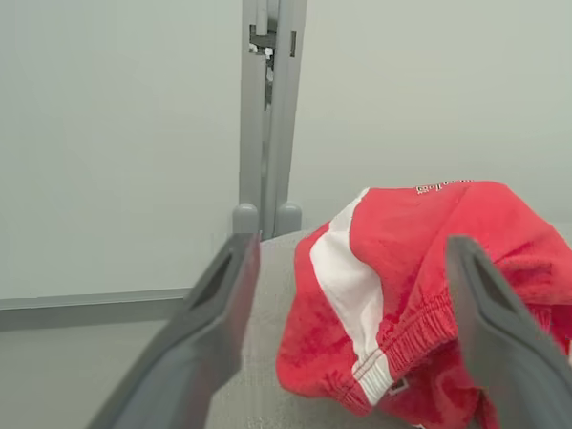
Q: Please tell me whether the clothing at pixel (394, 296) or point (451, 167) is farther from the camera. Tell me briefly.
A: Point (451, 167) is the more distant one.
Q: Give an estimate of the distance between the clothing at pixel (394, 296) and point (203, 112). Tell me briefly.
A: Somewhere around 48.1 centimetres.
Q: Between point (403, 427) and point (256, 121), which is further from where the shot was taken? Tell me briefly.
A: My answer is point (256, 121).
